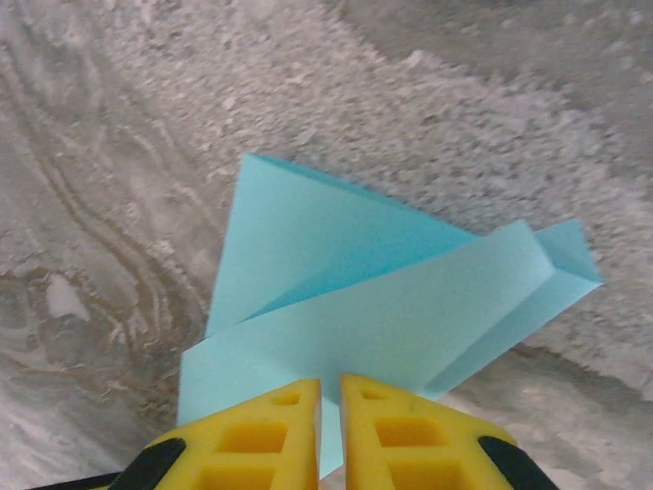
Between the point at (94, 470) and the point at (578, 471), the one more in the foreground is the point at (578, 471).
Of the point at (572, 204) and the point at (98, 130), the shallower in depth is the point at (572, 204).
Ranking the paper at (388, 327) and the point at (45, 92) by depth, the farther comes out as the point at (45, 92).
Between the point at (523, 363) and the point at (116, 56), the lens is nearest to the point at (523, 363).
